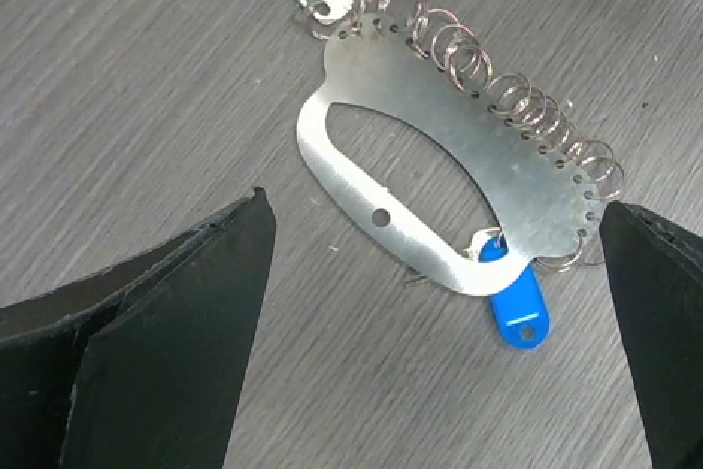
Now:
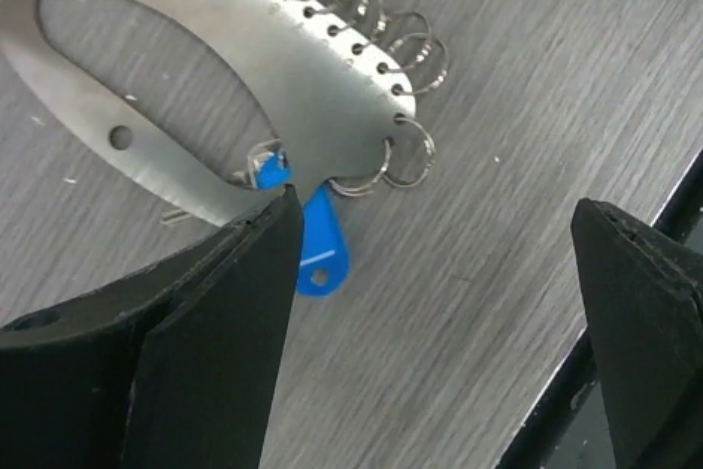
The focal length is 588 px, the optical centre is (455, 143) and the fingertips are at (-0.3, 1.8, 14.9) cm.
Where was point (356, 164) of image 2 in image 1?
[557, 248]
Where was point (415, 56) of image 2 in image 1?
[602, 171]
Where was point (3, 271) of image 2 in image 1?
[275, 316]
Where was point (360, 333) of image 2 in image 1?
[549, 384]
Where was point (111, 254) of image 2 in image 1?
[359, 308]
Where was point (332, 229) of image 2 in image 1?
[537, 296]
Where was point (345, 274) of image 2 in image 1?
[546, 332]
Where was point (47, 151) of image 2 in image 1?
[319, 224]
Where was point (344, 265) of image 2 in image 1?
[546, 325]
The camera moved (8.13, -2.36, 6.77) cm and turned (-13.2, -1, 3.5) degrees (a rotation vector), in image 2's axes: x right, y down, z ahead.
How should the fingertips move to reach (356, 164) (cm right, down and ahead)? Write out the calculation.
In image 1: (557, 248)
Lens distortion: small
Corrected for the turn = (557, 248) rotated by (13.2, 1, -3.5) degrees = (568, 105)
Disparity in x = 568 - 356 = 212 px
Pixels from centre = 568 - 455 = 113 px
Depth = (focal length * move right - pixels from centre * move ahead) / disparity = (588 * 8.13 - 113 * 6.77) / 212 = (4780.44 - 765.01) / 212 = 4015.43 / 212 = 18.9 cm
Right of the camera = (x - centre x) * depth / focal length = (356 - 455) * 18.9 / 588 = -3.2 cm
Down from the camera = (y - centre y) * depth / focal length = (164 - 143) * 18.9 / 588 = 0.7 cm
Offset = (right, down, depth) - fingertips = (-3.2, 0.7, 18.9) - (-0.3, 1.8, 14.9) = (-2.9, -1.1, 4.0) cm
Between the fingers? no
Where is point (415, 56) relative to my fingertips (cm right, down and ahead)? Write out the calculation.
In image 1: (602, 171)
Lens distortion: small
Corrected for the turn = (602, 171) rotated by (13.2, 1, -3.5) degrees = (613, 25)
Disparity in x = 613 - 415 = 198 px
Pixels from centre = 613 - 455 = 158 px
Depth = (focal length * move right - pixels from centre * move ahead) / disparity = (588 * 8.13 - 158 * 6.77) / 198 = (4780.44 - 1069.66) / 198 = 3710.78 / 198 = 18.7 cm
Right of the camera = (x - centre x) * depth / focal length = (415 - 455) * 18.7 / 588 = -1.3 cm
Down from the camera = (y - centre y) * depth / focal length = (56 - 143) * 18.7 / 588 = -2.8 cm
Offset = (right, down, depth) - fingertips = (-1.3, -2.8, 18.7) - (-0.3, 1.8, 14.9) = (-1.0, -4.6, 3.8) cm
Between the fingers? no
